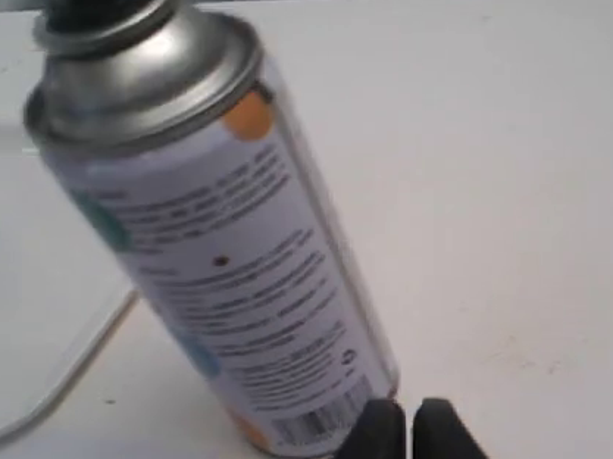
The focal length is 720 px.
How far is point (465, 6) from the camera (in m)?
0.449
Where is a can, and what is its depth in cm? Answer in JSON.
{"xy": [208, 249], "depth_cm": 17.1}
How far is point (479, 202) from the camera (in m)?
0.317
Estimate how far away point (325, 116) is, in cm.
39.1
